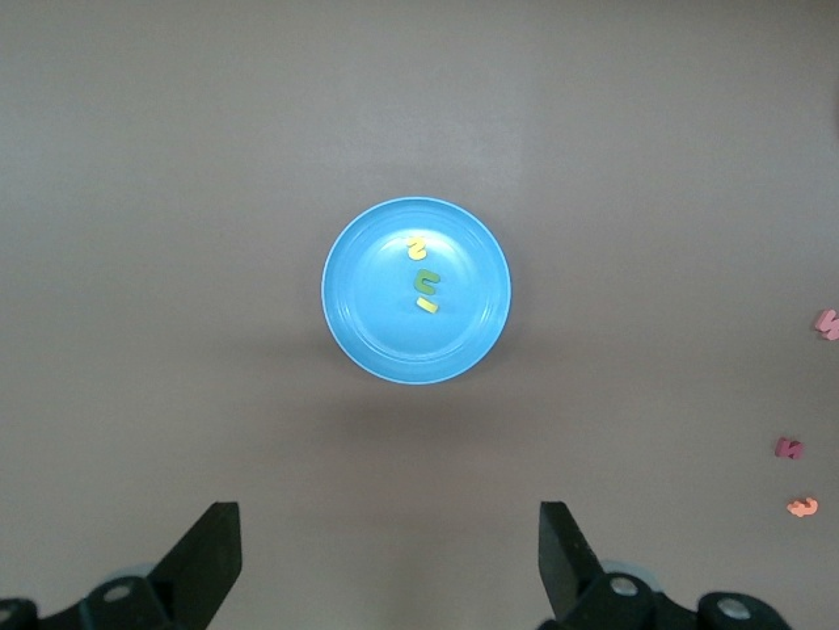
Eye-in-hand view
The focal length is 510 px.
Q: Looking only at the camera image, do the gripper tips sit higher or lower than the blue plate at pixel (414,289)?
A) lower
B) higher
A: A)
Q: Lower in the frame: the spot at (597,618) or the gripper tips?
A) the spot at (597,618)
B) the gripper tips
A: A)
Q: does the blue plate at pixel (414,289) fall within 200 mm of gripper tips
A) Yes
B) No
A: B)
